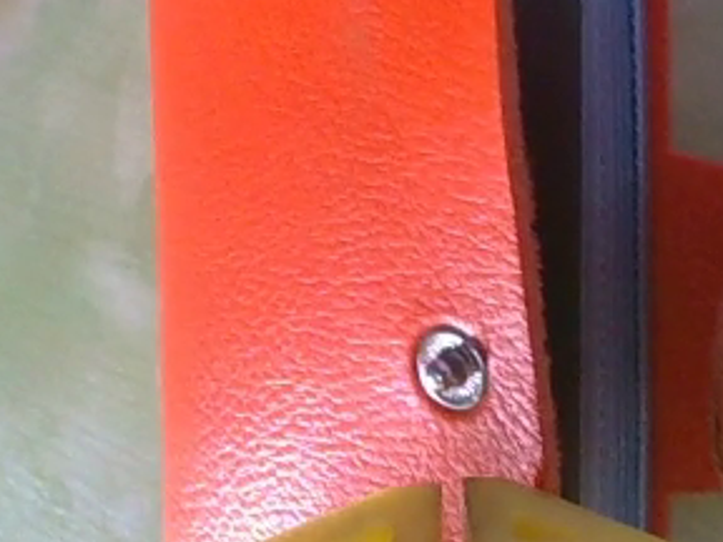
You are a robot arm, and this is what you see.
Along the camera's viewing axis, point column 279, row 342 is 114 mm out.
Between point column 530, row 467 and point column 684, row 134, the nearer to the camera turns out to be point column 530, row 467.
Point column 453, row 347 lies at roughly 98 mm from the camera.
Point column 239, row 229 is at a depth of 118 mm.
